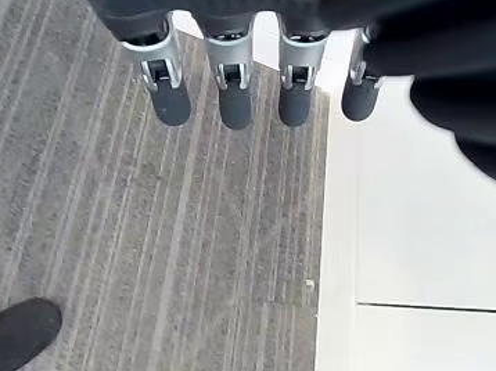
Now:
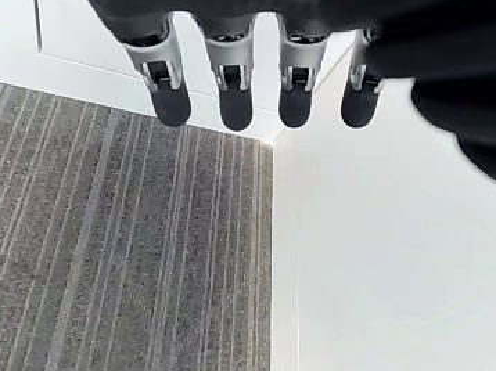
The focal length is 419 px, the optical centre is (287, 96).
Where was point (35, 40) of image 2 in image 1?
out of view
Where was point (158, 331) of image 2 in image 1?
[246, 230]
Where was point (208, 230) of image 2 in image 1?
[280, 158]
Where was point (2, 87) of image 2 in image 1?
hidden
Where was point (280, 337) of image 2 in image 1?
[331, 244]
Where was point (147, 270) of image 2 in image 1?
[237, 183]
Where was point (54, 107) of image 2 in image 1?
hidden
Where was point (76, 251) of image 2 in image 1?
[187, 161]
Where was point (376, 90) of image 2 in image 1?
on the gripper
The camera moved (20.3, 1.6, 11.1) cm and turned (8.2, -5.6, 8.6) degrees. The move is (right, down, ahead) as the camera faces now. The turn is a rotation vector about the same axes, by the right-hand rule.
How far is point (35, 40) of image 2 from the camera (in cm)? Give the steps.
Match in image 1: out of view, so can't triangulate
Depth by eye ≈ 56.4 cm
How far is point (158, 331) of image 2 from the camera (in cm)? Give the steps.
Match in image 1: (246, 230)
Lens distortion: small
With the camera's turn undone = (246, 230) rotated by (-8.2, 5.6, -8.6) degrees = (312, 301)
Disparity in x = 312 − 158 = 154 px
Pixels from centre = 312 − 287 = 25 px
Depth = (focal length × move right − pixels from centre × move ahead) ÷ disparity = (419 × 20.3 − 25 × 11.1) ÷ 154 = (8505.7 − 277.5) ÷ 154 = 8228.2 ÷ 154 = 53.4 cm
